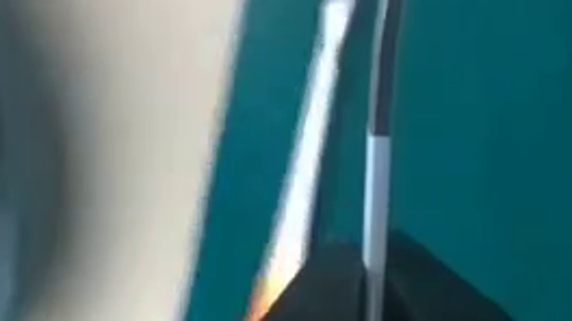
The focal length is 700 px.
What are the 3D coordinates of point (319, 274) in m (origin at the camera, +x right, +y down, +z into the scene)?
(0.004, 0.013, 0.084)

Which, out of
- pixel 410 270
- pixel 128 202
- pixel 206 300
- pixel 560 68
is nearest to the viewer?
pixel 410 270

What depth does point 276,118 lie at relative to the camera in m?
0.172

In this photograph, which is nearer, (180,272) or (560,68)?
(560,68)

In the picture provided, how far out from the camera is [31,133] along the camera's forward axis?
0.670ft

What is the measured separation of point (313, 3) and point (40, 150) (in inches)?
4.03

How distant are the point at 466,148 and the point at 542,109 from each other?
1.8 centimetres

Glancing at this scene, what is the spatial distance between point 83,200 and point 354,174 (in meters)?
0.106

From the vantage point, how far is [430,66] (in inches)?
5.91

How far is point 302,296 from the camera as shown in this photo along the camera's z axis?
0.078 meters

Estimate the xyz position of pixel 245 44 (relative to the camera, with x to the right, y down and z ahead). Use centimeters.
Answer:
(-1.0, -2.9, 17.4)

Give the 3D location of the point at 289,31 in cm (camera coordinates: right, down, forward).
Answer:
(0.1, -3.1, 16.6)

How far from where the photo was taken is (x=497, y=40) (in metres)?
0.142

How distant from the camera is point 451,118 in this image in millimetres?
150

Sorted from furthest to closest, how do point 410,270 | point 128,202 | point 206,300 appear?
point 128,202 → point 206,300 → point 410,270

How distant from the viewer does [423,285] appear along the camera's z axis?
0.265 feet

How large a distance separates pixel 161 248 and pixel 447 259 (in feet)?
0.307

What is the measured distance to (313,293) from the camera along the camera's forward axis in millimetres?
78

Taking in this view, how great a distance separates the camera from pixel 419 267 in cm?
8.6

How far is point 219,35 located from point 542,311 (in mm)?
106

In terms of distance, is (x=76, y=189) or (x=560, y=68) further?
(x=76, y=189)

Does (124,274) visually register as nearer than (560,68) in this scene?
No
